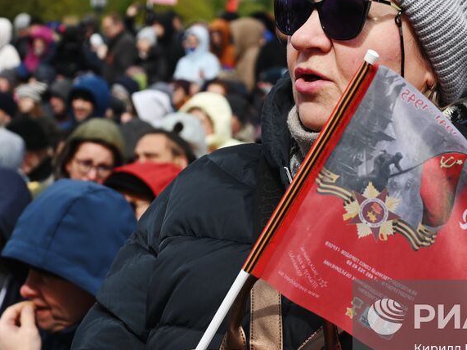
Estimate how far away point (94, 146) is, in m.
5.520
